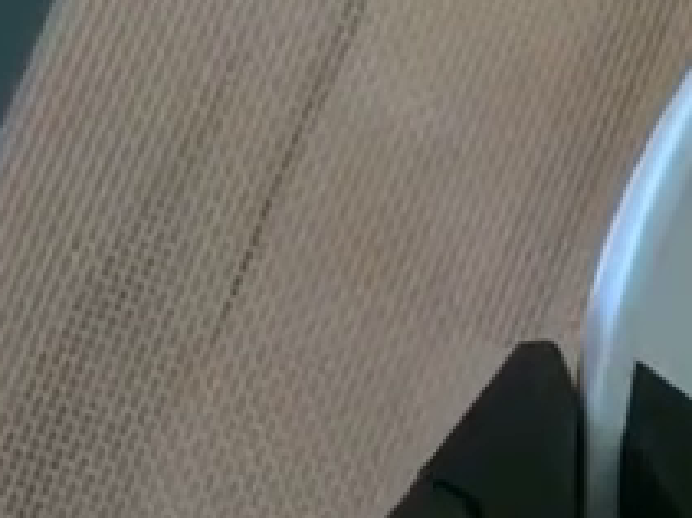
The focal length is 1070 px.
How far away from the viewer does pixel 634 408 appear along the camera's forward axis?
0.289 feet

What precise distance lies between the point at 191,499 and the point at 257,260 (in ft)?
0.118

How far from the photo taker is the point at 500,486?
2.95 inches

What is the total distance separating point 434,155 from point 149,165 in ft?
0.136

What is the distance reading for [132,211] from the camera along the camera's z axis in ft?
0.519

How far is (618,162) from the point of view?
16.1cm

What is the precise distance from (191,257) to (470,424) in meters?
0.080

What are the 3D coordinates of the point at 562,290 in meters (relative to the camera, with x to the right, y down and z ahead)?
(0.033, 0.005, 0.161)

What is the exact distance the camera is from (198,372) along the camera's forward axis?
0.159 meters

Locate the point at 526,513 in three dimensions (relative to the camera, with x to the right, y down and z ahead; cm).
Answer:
(1.2, 1.7, 7.1)

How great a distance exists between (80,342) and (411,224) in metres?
0.050

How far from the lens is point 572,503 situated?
73 mm

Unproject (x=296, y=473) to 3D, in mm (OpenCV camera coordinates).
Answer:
(-7, 31, 160)

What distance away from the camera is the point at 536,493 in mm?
74

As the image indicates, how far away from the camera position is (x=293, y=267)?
0.159m

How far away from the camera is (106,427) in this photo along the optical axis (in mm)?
159

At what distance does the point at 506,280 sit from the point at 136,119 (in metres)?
0.059

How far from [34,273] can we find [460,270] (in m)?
0.061
